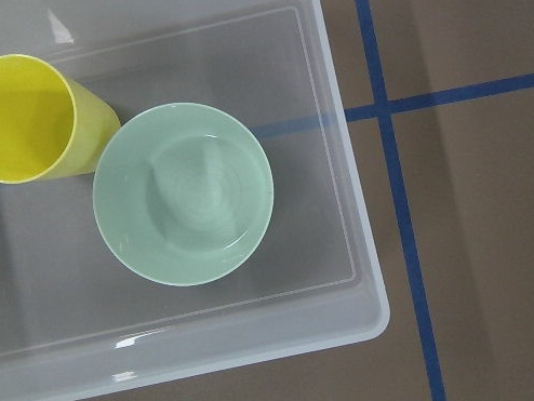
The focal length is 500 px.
Operator: Is the green bowl located at [182, 191] skinnier than 20 cm? Answer in JSON.
Robot: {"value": true}
Operator: Which is it in the photo: is the green bowl located at [182, 191] up or down from the yellow cup? Answer in JSON.
Robot: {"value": "down"}
Operator: The green bowl located at [182, 191] is the target. Which way does the yellow cup have to move in the image to reach it, right or left? Answer in JSON.
Robot: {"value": "right"}
